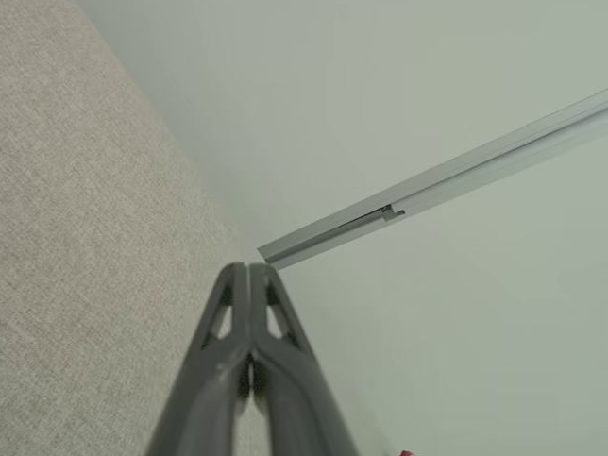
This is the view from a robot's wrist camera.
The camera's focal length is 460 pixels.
Between the point at (485,269) and the point at (503,440), the one more in the foreground is the point at (485,269).
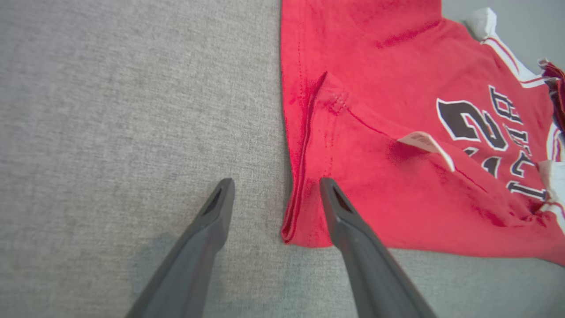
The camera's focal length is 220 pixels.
Between the point at (82,157) and the point at (352,108), the one more in the foreground is the point at (82,157).
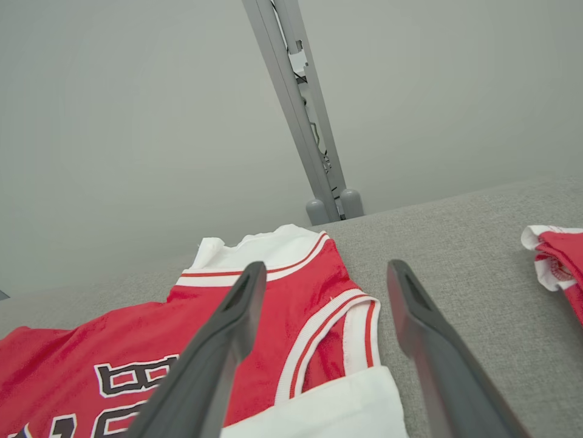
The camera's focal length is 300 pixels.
Between the point at (539,287) and the point at (119,338), the one more in the foreground is the point at (539,287).
